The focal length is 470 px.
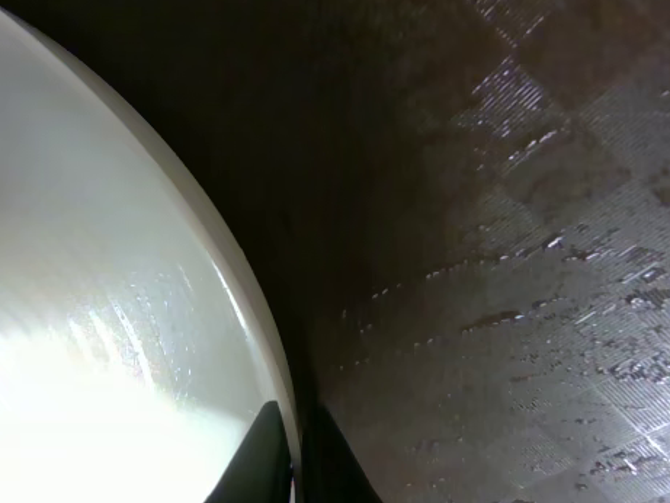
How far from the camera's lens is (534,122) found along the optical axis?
0.072 m

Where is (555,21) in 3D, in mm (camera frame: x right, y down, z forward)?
(30, -32, 67)

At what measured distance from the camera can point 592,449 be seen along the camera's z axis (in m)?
0.092

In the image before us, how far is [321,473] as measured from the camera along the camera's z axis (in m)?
0.065

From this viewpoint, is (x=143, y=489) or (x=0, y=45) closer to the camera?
(x=0, y=45)

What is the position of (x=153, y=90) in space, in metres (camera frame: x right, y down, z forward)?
(-0.033, -0.029, 0.083)

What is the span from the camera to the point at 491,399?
0.092 m

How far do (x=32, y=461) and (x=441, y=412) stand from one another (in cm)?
11.6

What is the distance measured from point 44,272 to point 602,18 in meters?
0.115

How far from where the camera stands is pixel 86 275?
0.101 meters

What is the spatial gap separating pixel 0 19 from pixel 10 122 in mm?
19

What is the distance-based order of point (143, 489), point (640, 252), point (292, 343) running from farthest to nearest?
1. point (143, 489)
2. point (292, 343)
3. point (640, 252)

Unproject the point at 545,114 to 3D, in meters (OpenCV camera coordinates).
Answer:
(0.031, -0.020, 0.072)

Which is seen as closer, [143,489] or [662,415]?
[662,415]

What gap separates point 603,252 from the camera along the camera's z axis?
0.254ft

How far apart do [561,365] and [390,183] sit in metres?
0.044

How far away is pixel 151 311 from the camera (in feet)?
0.330

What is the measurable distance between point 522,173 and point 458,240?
14mm

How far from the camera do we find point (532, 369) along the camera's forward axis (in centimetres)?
8.8

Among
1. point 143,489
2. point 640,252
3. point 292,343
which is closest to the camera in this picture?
point 640,252

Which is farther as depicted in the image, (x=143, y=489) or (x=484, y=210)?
(x=143, y=489)

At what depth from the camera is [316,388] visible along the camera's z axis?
0.328 feet
